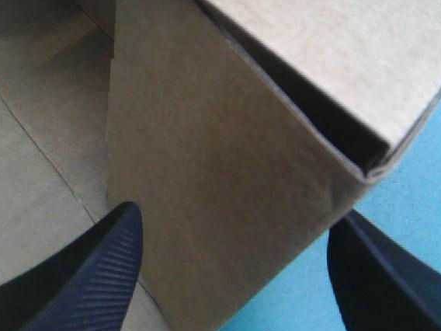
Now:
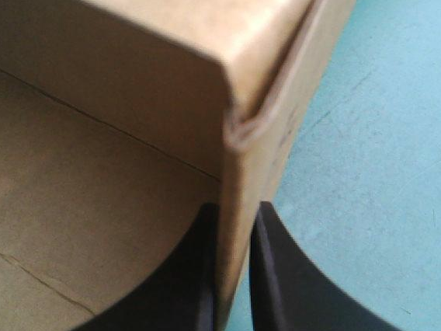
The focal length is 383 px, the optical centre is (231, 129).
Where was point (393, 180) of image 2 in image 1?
[432, 176]
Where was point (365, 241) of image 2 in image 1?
[402, 227]
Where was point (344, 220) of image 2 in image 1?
[384, 206]
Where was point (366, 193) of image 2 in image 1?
[406, 185]
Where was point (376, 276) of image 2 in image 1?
hidden
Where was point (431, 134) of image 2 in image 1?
out of view
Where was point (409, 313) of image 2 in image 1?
hidden
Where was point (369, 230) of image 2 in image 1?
[407, 218]
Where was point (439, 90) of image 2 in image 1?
out of view
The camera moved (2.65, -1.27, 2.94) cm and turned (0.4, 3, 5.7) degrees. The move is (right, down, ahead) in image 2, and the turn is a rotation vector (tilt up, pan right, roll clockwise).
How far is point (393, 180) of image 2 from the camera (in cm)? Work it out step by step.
Same point in image 1: (432, 176)
Lens distortion: small
Corrected for the turn = (432, 176) rotated by (-0.4, -3, -5.7) degrees = (411, 159)
Shift in y = 159 - 180 = -21 px
Pixels from centre = 159 - 129 = 30 px
Depth = (focal length × move down - pixels from centre × move ahead) / shift = (383 × (-1.27) - 30 × 2.94) / (-21) = (-486.41 - 88.2) / (-21) = -574.61 / (-21) = 27.4 cm
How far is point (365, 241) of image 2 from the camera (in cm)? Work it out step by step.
Same point in image 1: (402, 227)
Lens distortion: small
Corrected for the turn = (402, 227) rotated by (-0.4, -3, -5.7) degrees = (388, 212)
Shift in y = 212 - 241 = -29 px
Pixels from centre = 212 - 129 = 83 px
Depth = (focal length × move down - pixels from centre × move ahead) / shift = (383 × (-1.27) - 83 × 2.94) / (-29) = (-486.41 - 244.02) / (-29) = -730.43 / (-29) = 25.2 cm
